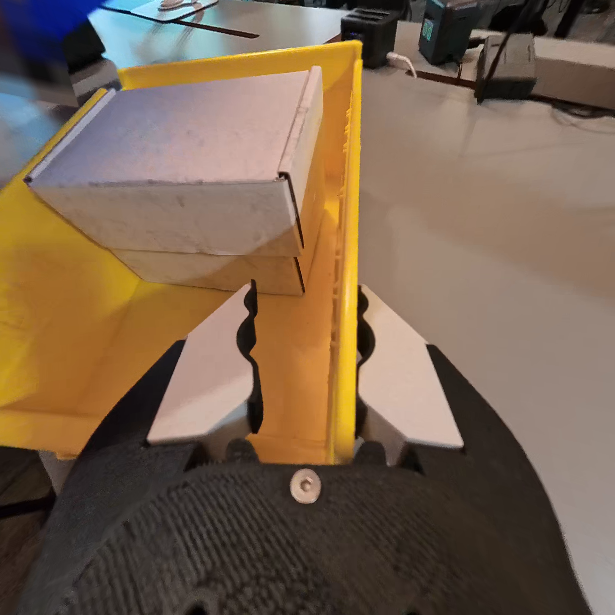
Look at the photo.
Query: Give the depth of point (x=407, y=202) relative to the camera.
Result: 252 millimeters from the camera.
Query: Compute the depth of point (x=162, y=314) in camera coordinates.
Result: About 215 millimeters from the camera.
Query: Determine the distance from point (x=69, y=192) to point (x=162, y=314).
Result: My estimate is 99 millimeters.
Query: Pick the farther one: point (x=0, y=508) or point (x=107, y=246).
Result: Point (x=0, y=508) is the farther one.
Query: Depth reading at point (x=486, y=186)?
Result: Point (x=486, y=186) sits about 250 millimeters away.
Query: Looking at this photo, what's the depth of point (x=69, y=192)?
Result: I'd estimate 149 millimeters.
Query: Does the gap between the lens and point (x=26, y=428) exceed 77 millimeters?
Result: Yes.
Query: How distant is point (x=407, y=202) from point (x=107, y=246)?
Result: roughly 261 millimeters
